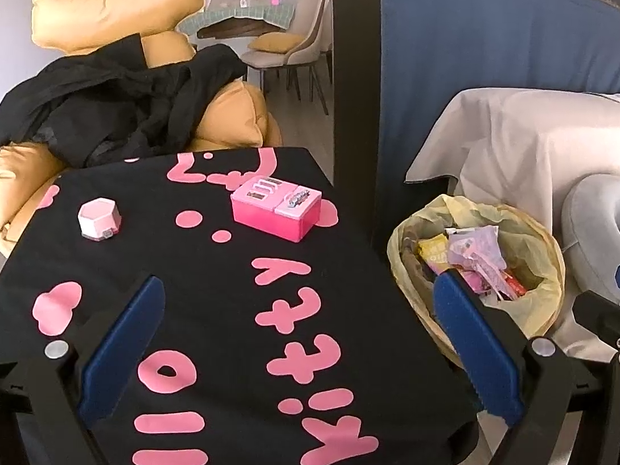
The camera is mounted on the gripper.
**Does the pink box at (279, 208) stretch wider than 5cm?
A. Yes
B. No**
A

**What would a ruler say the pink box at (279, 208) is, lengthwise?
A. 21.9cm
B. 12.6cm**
B

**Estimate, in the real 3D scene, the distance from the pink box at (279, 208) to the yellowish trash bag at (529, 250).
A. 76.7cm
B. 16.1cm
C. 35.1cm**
C

